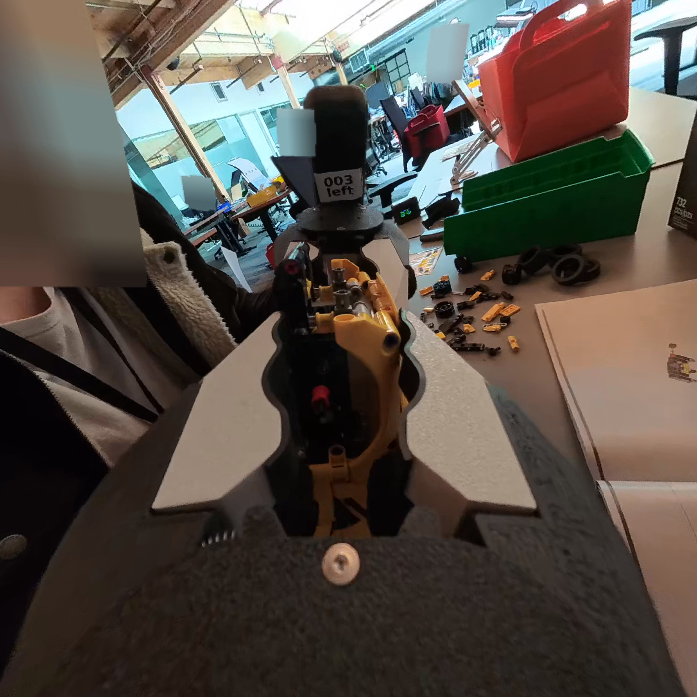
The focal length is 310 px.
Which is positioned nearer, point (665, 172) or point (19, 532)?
point (19, 532)

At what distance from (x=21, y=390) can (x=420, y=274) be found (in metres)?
0.617

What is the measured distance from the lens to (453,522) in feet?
0.213

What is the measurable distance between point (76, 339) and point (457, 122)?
151.44 inches

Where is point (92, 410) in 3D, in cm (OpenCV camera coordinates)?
(-25.9, 6.2, 31.7)

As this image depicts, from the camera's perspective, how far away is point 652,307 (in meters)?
0.363

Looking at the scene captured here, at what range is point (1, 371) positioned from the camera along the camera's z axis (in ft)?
0.780

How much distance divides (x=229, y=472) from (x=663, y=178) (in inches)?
33.61

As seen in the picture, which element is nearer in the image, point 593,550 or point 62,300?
point 593,550

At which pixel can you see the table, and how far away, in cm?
(641, 264), 42.9 cm

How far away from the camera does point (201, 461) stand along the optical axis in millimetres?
70

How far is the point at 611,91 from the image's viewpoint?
31.96 inches

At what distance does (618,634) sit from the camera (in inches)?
1.81

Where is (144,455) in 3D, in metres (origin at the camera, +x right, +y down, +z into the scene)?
(-0.046, 0.024, 0.071)

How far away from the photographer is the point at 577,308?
1.337 feet

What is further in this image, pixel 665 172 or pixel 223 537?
pixel 665 172

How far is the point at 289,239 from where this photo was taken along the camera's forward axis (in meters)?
0.246

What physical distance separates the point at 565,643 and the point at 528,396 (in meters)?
0.345
